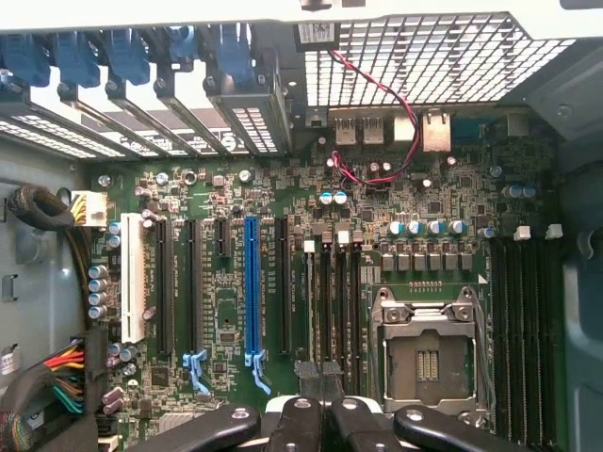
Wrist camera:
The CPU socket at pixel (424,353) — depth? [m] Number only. 0.25
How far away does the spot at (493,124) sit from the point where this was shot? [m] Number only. 0.25
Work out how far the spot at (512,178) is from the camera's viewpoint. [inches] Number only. 10
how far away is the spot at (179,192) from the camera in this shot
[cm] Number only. 26
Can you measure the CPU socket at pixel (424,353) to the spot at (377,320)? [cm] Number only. 4
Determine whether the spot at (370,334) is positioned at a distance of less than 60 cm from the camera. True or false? true
